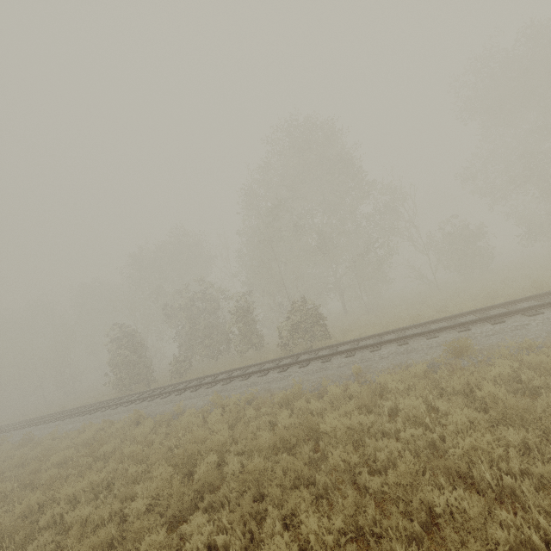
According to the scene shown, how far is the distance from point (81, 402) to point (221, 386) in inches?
832

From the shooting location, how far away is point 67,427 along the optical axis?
15.8 meters

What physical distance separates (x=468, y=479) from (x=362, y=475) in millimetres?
1739

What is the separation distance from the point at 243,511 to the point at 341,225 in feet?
82.6

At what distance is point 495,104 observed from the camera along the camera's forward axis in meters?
23.8

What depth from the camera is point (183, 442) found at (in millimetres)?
8547

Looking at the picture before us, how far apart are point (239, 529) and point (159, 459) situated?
436 cm

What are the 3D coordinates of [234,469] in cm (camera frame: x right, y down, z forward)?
(-89, 424, 601)

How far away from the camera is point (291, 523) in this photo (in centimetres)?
433

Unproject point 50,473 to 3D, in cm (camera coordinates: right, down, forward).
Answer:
(-753, 664, 922)

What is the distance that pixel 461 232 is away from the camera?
78.6ft

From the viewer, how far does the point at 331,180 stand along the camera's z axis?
851 inches

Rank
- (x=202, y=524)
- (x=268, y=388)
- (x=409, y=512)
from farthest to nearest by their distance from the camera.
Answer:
(x=268, y=388) → (x=202, y=524) → (x=409, y=512)

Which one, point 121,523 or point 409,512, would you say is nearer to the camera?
point 409,512

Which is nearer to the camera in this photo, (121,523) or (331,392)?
(121,523)

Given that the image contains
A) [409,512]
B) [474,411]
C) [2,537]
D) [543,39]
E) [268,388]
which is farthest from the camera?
[543,39]

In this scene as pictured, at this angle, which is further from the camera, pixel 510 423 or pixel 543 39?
pixel 543 39

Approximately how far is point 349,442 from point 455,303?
40.2 feet

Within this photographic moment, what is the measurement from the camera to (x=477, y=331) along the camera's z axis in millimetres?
8922

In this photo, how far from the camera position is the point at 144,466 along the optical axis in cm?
770

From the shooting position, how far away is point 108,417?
14945 mm

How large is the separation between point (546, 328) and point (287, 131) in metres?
21.5

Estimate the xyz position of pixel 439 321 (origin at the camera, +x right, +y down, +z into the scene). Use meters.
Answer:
(6.69, 1.88, 11.24)
